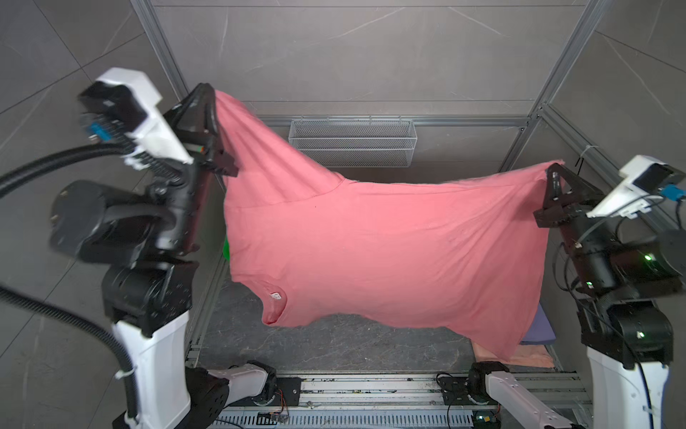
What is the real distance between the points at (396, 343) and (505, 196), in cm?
58.6
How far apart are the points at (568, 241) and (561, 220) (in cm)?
3.3
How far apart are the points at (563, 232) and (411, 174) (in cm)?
72.1
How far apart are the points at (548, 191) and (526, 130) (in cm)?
66.5
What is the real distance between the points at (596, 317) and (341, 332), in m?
0.664
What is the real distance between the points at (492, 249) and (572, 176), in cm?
17.9
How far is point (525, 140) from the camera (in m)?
0.978
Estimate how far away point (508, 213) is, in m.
0.488
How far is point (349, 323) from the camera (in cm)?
88.1
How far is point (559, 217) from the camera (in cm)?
38.5
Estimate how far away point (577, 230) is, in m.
0.383
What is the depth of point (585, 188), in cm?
38.4
